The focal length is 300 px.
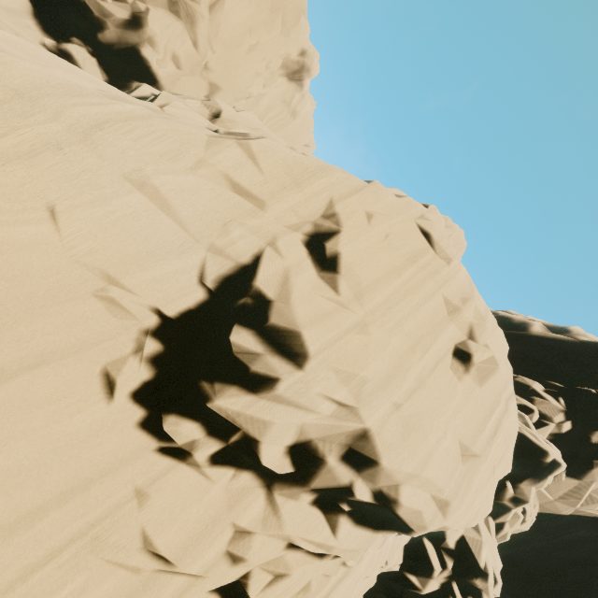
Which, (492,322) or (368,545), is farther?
(492,322)

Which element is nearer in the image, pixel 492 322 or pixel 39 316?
pixel 39 316

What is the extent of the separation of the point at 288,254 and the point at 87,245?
179 inches

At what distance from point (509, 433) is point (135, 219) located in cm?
1273

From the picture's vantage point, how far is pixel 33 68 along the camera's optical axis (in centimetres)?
553

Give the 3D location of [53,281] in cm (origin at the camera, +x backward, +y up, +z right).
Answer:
(-597, 35, -490)

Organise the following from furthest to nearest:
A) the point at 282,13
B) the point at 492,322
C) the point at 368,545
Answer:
the point at 282,13, the point at 492,322, the point at 368,545

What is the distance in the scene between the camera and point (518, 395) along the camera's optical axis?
19.3 meters

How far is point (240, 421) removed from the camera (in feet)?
20.9

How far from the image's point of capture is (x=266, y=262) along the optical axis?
25.8 ft

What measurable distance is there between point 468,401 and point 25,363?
1102 cm

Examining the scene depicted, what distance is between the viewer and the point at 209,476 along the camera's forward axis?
686 cm

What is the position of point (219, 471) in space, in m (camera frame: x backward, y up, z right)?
(-6.91, -3.98, -1.85)

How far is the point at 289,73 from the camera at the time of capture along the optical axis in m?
29.5

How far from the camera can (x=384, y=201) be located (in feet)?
32.1

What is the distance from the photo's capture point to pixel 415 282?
9523mm

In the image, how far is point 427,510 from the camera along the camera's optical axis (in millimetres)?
7254

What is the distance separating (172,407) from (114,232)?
4.06m

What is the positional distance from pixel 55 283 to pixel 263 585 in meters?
8.21

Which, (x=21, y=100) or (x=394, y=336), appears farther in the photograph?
(x=394, y=336)

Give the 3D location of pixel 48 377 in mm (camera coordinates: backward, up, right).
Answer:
(-5938, -1549, -4982)

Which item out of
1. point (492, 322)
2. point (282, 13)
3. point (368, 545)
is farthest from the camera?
point (282, 13)

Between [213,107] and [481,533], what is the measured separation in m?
22.5
